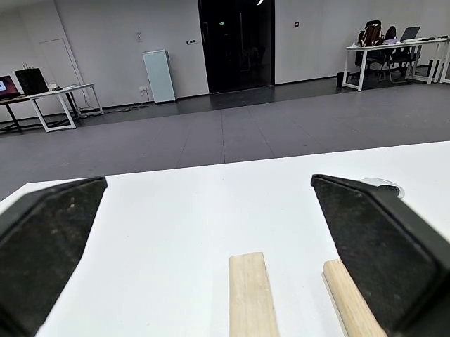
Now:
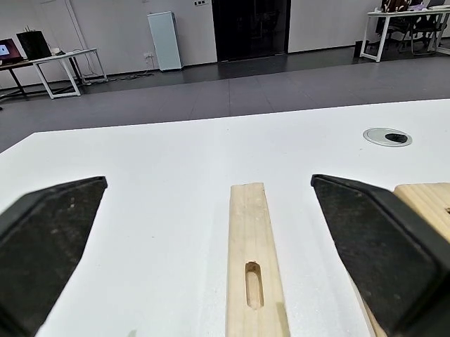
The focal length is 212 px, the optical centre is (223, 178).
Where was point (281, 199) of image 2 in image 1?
[282, 269]
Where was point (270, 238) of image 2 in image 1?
[274, 332]
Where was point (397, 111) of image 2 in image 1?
[386, 158]
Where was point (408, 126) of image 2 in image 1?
[399, 175]
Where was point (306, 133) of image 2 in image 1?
[300, 183]
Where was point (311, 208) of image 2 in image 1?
[313, 282]
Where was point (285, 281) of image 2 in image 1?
out of view
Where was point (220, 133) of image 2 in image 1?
[215, 183]
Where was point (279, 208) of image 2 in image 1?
[281, 283]
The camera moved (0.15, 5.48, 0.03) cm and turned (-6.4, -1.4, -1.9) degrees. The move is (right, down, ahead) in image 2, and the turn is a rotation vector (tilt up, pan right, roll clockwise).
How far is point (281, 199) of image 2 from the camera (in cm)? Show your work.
Match in image 1: (282, 269)
Lens distortion: small
Without the rotation = (282, 269) rotated by (6.4, 1.4, 1.9) degrees = (283, 245)
Parallax in y = 245 − 199 = 46 px
Pixels from centre = 245 − 178 = 67 px
Depth = (focal length × move down − pixels from centre × move ahead) ÷ parallax = (212 × 5.48 − 67 × 0.03) ÷ 46 = (1161.76 − 2.01) ÷ 46 = 1159.75 ÷ 46 = 25.2 cm
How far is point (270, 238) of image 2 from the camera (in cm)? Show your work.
Match in image 1: (274, 332)
Lens distortion: small
Without the rotation = (274, 332) rotated by (6.4, 1.4, 1.9) degrees = (271, 301)
Parallax in y = 301 − 238 = 63 px
Pixels from centre = 301 − 178 = 123 px
Depth = (focal length × move down − pixels from centre × move ahead) ÷ parallax = (212 × 5.48 − 123 × 0.03) ÷ 63 = (1161.76 − 3.69) ÷ 63 = 1158.07 ÷ 63 = 18.4 cm
